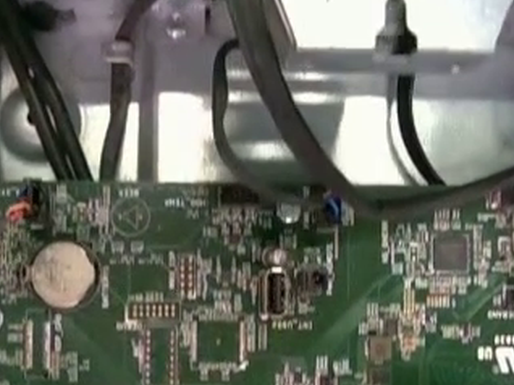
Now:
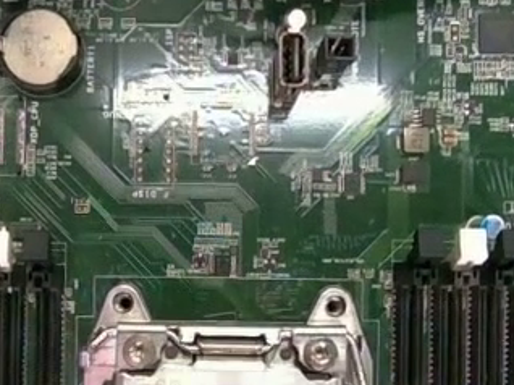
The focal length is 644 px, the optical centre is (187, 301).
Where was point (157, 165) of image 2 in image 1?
[162, 370]
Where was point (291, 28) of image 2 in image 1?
[275, 267]
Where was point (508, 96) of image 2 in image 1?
[458, 307]
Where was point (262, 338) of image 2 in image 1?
out of view
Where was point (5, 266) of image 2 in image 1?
out of view
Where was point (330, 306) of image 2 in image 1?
out of view
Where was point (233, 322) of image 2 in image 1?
out of view
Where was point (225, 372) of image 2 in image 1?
out of view
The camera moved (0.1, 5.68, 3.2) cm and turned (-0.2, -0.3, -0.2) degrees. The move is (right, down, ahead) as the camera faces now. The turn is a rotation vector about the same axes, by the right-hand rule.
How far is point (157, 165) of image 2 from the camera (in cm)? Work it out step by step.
In image 1: (162, 370)
Lens distortion: small
Without the rotation = (162, 370) rotated by (0.2, 0.3, 0.2) degrees = (165, 368)
Disparity in y = 368 - 165 = 203 px
Pixels from centre = 368 - 301 = 67 px
Depth = (focal length × move down - pixels from centre × move ahead) / disparity = (644 × 5.68 - 67 × 3.2) / 203 = (3657.92 - 214.4) / 203 = 3443.52 / 203 = 17.0 cm
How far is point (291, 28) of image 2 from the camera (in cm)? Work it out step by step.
In image 1: (275, 267)
Lens distortion: small
Without the rotation = (275, 267) rotated by (0.2, 0.3, 0.2) degrees = (279, 265)
Disparity in y = 265 - 28 = 237 px
Pixels from centre = 265 - 301 = -36 px
Depth = (focal length × move down - pixels from centre × move ahead) / disparity = (644 × 5.68 - (-36) × 3.2) / 237 = (3657.92 - (-115.2)) / 237 = 3773.12 / 237 = 15.9 cm
